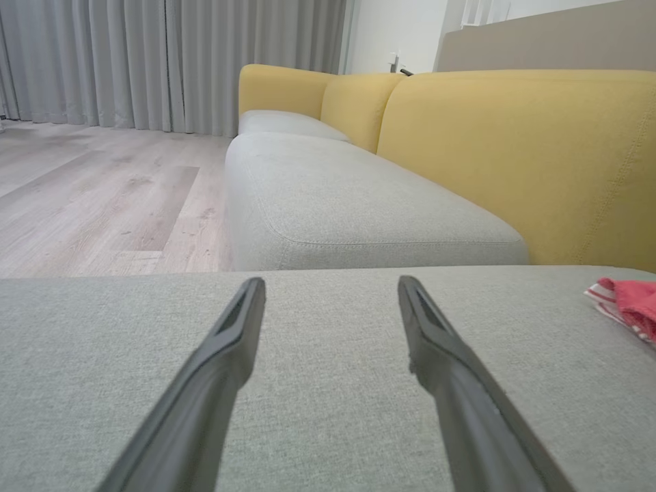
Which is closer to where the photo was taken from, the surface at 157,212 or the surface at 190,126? surface at 157,212
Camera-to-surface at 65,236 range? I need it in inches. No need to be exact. 44
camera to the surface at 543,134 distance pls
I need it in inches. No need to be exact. 28
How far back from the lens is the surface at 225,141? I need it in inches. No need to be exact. 123
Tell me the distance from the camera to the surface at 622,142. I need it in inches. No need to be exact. 23
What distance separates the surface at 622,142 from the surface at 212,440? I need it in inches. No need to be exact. 31
